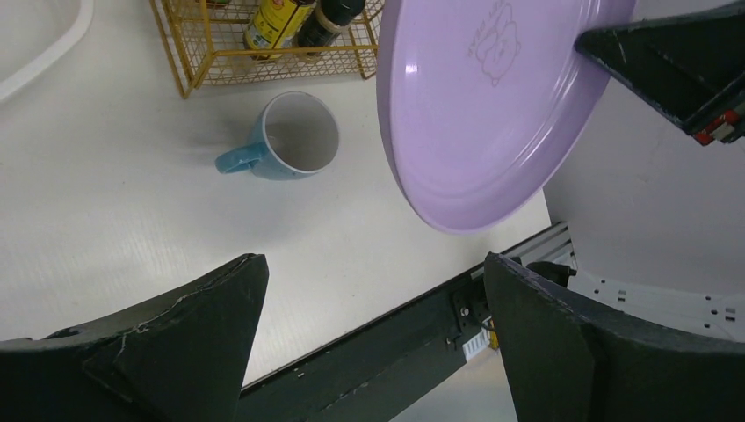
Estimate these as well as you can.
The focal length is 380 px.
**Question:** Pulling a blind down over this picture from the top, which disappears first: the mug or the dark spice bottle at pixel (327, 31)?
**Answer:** The dark spice bottle.

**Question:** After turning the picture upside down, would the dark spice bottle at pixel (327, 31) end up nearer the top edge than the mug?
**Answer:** No.

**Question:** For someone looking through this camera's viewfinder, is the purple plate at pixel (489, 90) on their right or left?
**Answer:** Right.

